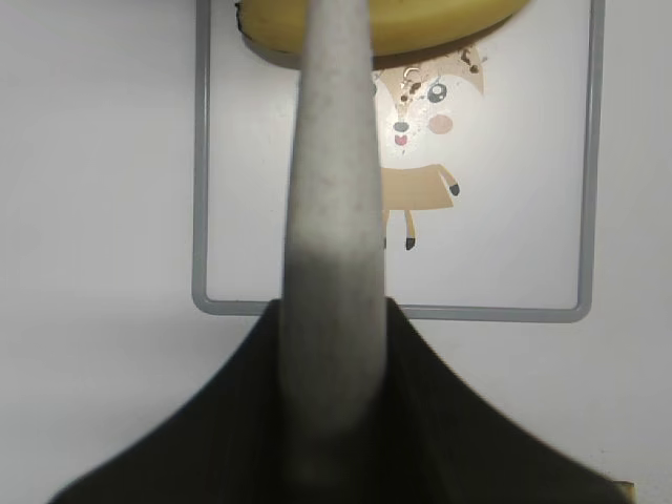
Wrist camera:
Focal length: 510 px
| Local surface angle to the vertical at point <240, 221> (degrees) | 89° |
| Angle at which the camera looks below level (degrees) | 84° |
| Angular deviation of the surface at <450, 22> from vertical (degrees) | 42° |
